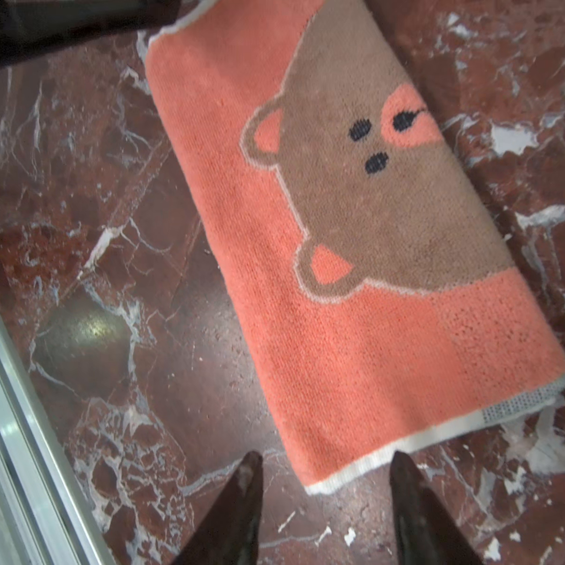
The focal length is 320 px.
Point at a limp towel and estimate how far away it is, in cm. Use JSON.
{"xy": [405, 348], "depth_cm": 14.9}
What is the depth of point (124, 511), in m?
0.211
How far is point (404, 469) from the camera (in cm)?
8.4
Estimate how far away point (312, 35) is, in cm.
17.7
